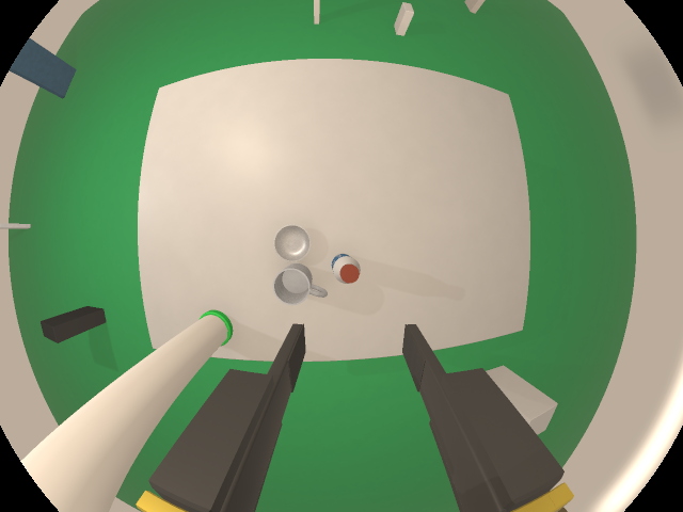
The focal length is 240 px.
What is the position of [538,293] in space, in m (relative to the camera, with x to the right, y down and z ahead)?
(1.407, 0.271, 1.271)

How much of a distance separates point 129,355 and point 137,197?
1074 mm

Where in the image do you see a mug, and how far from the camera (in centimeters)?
(296, 285), 51.4 centimeters

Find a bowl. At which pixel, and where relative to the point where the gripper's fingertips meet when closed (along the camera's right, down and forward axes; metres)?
(291, 242), offset (-0.115, -0.072, 0.390)

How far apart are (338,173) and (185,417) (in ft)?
5.988

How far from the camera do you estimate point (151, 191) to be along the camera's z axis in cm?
47.1

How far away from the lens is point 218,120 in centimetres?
47.5

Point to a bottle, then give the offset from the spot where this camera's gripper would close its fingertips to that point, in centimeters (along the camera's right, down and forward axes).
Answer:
(347, 270), offset (0.2, -2.1, 25.4)

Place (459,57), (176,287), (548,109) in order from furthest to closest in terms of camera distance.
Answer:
(548,109) > (459,57) > (176,287)

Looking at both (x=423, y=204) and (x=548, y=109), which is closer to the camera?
(x=423, y=204)

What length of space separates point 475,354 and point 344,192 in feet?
4.461

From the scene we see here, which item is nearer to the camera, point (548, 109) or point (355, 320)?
point (355, 320)

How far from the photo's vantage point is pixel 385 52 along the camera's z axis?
42.60 inches

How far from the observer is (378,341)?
54.2 cm

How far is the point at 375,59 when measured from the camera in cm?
108.1

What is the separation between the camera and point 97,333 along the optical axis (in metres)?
1.041

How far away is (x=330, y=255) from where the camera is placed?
0.520m

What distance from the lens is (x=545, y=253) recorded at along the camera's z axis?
4.120ft

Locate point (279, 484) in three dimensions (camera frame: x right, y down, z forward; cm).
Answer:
(-50.3, 184.5, 122.7)

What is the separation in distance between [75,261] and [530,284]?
337.0 centimetres
